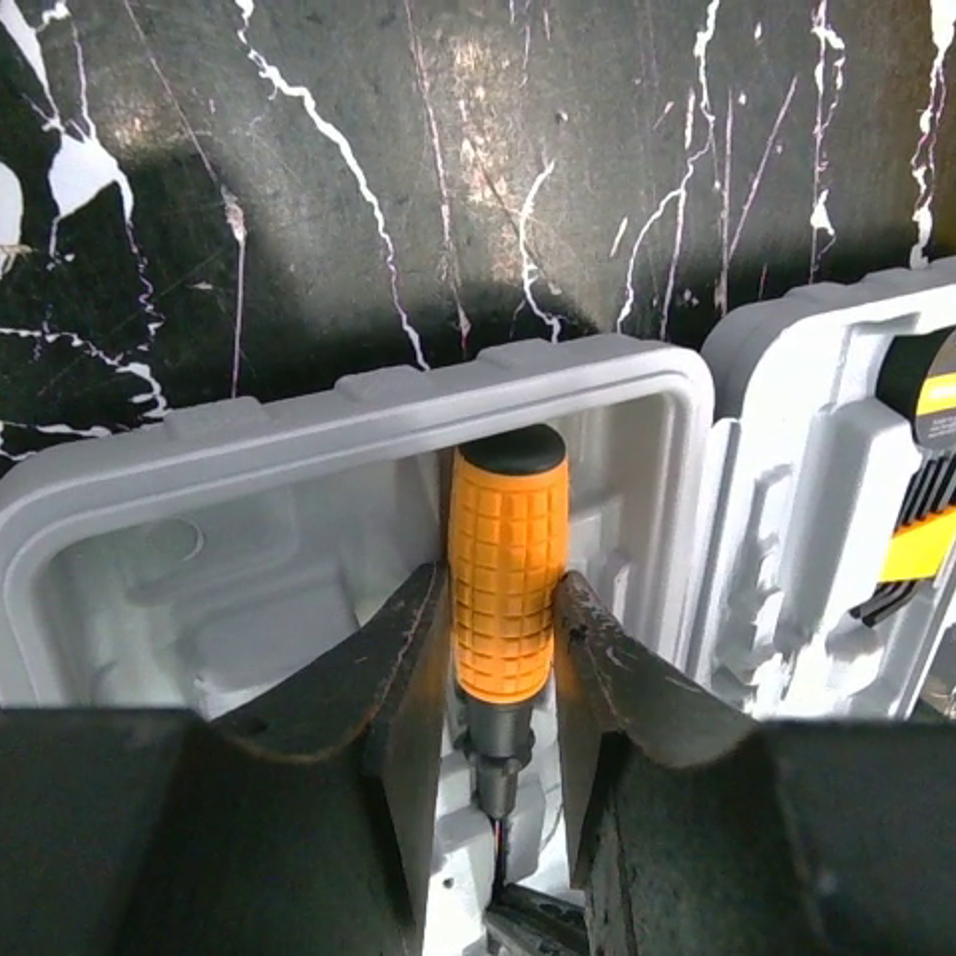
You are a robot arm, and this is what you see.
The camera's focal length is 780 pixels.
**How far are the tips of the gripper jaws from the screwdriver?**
Around 23 millimeters.

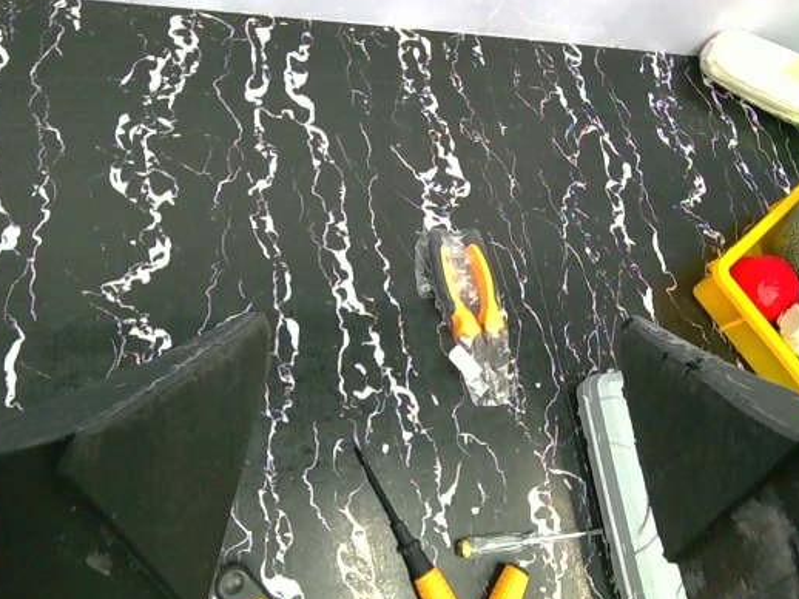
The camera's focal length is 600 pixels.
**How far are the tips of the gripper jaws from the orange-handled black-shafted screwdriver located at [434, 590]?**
Around 374 millimeters.

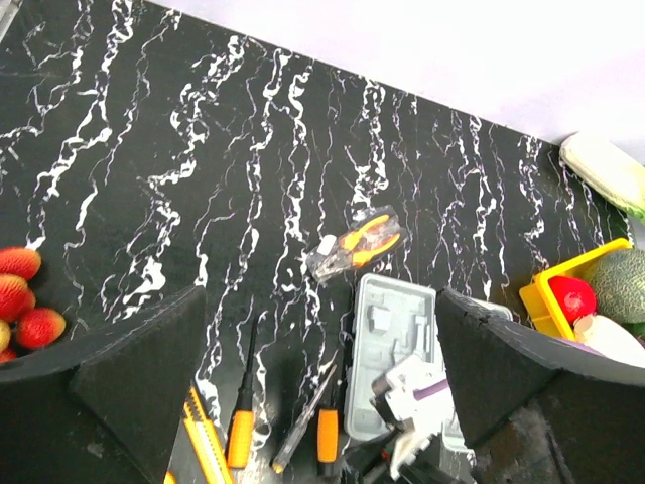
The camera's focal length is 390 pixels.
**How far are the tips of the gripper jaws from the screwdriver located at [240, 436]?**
Around 326 millimeters.

